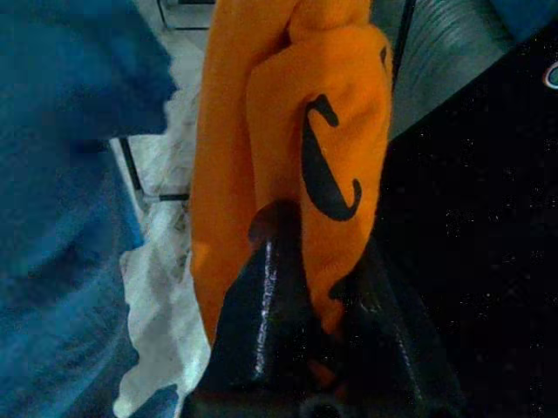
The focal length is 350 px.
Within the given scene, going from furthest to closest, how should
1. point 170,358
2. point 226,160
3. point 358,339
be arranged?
point 170,358, point 226,160, point 358,339

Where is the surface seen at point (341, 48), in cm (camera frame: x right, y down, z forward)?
(1.1, -2.8, 6.3)

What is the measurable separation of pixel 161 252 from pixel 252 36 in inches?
31.19

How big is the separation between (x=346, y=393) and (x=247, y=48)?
7.2 centimetres

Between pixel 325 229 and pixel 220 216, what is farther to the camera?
pixel 220 216

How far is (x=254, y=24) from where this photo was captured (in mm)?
73

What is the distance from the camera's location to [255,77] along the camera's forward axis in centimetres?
7.4

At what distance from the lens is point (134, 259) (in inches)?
31.31

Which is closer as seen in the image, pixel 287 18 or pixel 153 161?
pixel 287 18

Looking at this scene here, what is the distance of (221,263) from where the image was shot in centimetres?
12.1

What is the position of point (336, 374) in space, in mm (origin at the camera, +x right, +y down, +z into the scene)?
(10, 31, 63)

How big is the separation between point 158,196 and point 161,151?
0.139 meters

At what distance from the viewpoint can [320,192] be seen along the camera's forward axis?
0.062m

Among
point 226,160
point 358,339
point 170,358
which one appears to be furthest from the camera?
point 170,358

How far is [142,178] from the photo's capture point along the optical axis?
2.890 feet

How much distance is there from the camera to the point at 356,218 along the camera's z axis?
2.42 inches

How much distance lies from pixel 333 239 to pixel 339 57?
0.032m

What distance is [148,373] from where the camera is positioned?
69.9 cm

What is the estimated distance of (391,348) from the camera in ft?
0.187

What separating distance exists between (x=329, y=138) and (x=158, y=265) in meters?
0.799

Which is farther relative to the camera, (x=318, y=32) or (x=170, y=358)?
(x=170, y=358)

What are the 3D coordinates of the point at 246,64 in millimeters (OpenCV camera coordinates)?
(-8, -31, 80)
